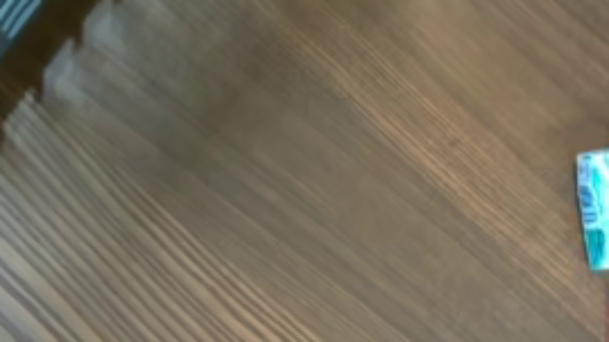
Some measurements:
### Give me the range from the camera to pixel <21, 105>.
Pixel <21, 105> sits about 41.9 cm away.

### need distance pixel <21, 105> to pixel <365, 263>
About 22.2 cm, straight-line.

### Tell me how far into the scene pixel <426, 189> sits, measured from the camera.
Its depth is about 45.5 cm.

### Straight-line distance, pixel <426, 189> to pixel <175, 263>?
It's about 15.9 cm.

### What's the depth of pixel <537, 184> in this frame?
It's roughly 46.7 cm from the lens.

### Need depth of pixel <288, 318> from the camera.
Roughly 43.8 cm.

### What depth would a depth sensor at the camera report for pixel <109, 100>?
About 42.8 cm from the camera.

